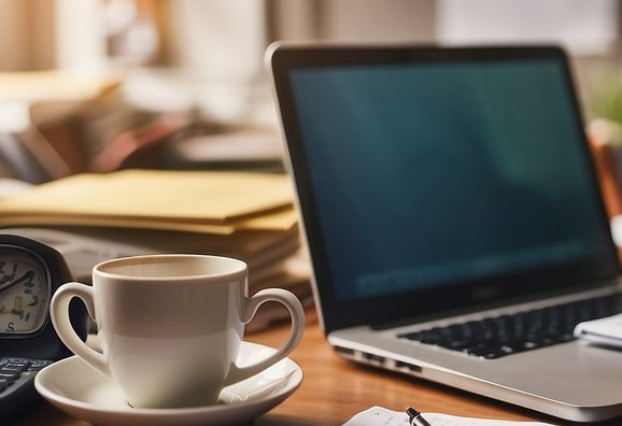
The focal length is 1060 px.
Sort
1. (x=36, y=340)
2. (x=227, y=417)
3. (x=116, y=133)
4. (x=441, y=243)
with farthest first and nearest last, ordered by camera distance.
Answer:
(x=116, y=133) > (x=441, y=243) > (x=36, y=340) > (x=227, y=417)

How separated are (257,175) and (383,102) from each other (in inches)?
15.2

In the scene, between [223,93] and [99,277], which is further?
[223,93]

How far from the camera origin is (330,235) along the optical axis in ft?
2.86

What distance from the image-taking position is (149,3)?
3.85 metres

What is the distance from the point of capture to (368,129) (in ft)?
3.04

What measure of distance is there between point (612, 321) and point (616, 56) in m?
2.89

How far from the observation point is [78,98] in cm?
221

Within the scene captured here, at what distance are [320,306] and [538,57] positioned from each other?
0.41 metres

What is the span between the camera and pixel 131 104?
385 cm

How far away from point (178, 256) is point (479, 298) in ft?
1.17

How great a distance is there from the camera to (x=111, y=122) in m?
3.56

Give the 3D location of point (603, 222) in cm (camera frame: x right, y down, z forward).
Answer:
(30, 1, 107)

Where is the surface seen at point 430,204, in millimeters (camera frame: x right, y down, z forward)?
(108, -7, 949)

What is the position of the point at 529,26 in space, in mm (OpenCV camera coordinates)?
(754, -643, 3611)

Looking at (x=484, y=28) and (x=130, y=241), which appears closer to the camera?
(x=130, y=241)

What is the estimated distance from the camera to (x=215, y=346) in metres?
0.64

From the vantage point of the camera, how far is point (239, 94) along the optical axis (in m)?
3.80

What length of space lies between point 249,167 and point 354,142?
0.67m

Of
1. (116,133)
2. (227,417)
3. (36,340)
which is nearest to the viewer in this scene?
(227,417)

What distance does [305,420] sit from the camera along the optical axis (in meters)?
0.69

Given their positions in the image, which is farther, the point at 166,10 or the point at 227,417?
the point at 166,10

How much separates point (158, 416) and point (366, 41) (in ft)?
10.9
